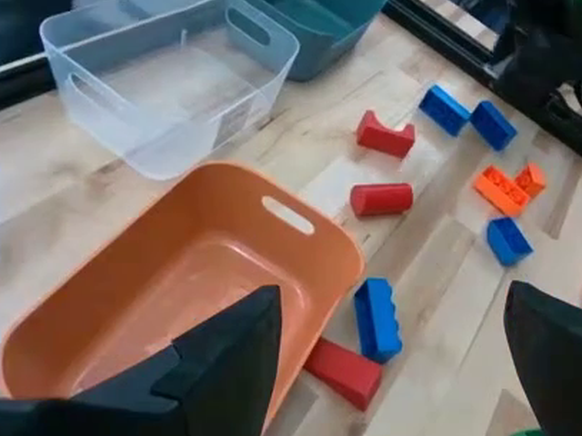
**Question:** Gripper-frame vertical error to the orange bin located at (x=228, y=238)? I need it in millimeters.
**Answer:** down: 86 mm

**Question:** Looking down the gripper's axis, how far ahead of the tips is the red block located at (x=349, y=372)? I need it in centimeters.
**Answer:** 19.8 cm

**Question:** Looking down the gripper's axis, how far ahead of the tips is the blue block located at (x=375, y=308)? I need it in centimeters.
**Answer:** 23.6 cm

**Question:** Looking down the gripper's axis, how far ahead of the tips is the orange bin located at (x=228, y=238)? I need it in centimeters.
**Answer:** 26.7 cm

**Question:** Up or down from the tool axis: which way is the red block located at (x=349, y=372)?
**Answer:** down

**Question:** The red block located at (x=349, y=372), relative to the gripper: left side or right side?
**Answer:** left

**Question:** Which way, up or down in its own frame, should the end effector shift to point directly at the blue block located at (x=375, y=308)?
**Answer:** down

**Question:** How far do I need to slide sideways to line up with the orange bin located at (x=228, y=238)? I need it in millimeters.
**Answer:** left: 113 mm

